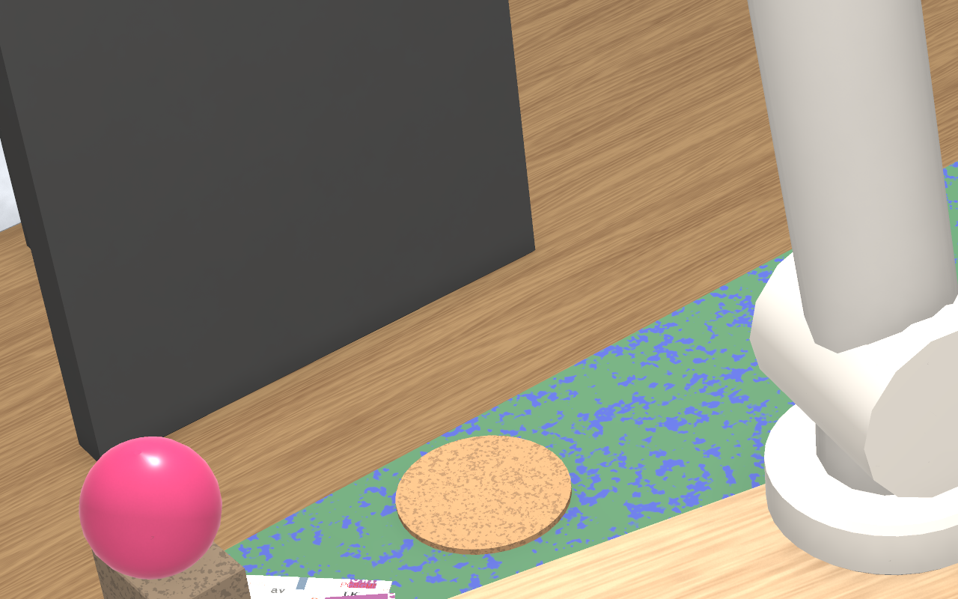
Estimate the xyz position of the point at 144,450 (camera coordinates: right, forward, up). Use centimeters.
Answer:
(-15.5, 115.6, -7.0)

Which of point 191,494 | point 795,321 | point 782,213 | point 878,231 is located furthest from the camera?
point 782,213

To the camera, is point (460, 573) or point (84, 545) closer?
point (460, 573)

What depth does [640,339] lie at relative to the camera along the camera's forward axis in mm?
1538

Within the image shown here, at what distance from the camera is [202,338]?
2.897 meters

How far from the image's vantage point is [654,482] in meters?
1.426

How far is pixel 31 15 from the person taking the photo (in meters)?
2.576

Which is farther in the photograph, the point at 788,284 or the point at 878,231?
the point at 788,284

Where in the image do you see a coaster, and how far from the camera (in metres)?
[483, 495], 1.425 metres

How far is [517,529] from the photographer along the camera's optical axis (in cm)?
139.8

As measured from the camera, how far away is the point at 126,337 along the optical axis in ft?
9.285

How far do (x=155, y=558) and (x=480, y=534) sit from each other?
29.1 cm

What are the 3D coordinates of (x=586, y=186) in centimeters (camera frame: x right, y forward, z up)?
(14.1, 327.8, 14.8)

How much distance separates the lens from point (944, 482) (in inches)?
51.96

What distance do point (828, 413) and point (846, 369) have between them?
0.095 feet

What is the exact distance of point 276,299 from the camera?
2939 mm

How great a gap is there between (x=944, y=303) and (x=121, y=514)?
17.22 inches

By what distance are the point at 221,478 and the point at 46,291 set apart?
29.3cm
